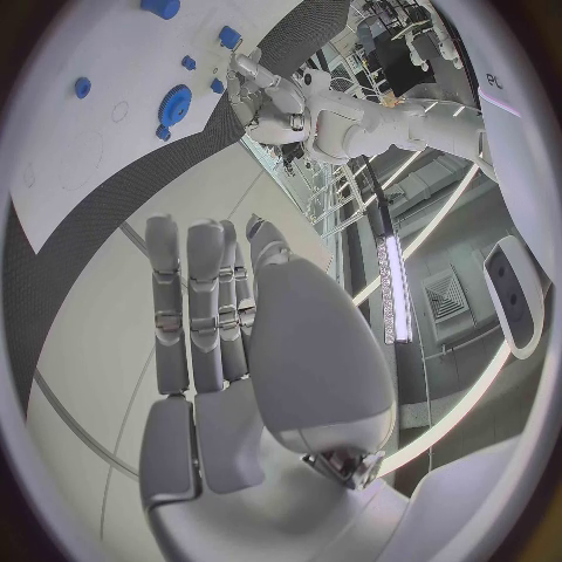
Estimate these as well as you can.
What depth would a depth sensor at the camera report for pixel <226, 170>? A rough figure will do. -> 1.2 m
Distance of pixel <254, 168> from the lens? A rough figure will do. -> 1.4 m
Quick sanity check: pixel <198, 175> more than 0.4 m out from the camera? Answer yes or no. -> yes
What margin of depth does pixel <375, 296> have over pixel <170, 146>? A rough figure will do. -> 2.2 m
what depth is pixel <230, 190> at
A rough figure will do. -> 1.3 m
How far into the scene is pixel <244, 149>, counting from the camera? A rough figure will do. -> 1.2 m
